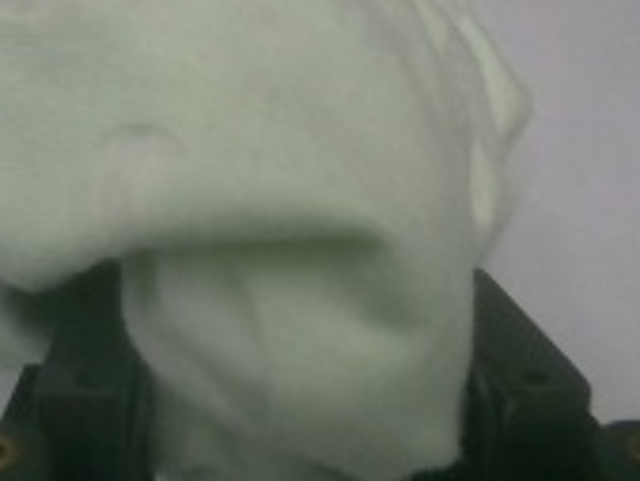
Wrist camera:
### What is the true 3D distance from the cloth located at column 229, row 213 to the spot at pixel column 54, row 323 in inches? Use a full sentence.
A straight line from the cloth located at column 229, row 213 to the spot at pixel column 54, row 323 would be 1.1 in long.

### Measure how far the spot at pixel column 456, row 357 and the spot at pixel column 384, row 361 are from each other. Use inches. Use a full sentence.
Measured point to point, the spot at pixel column 456, row 357 and the spot at pixel column 384, row 361 are 0.3 in apart.

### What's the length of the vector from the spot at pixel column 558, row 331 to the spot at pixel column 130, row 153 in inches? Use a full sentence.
The Euclidean distance from the spot at pixel column 558, row 331 to the spot at pixel column 130, row 153 measures 4.6 in.

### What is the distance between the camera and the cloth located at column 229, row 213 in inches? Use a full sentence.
The camera sees the cloth located at column 229, row 213 at a depth of 2.8 in.

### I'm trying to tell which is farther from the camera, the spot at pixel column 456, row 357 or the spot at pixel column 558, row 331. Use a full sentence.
Between the spot at pixel column 456, row 357 and the spot at pixel column 558, row 331, the one lying at greater depth is the spot at pixel column 558, row 331.

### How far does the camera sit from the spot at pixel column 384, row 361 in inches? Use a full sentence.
The spot at pixel column 384, row 361 lies at roughly 2.9 in from the camera.

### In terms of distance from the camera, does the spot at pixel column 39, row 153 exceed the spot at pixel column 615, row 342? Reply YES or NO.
NO

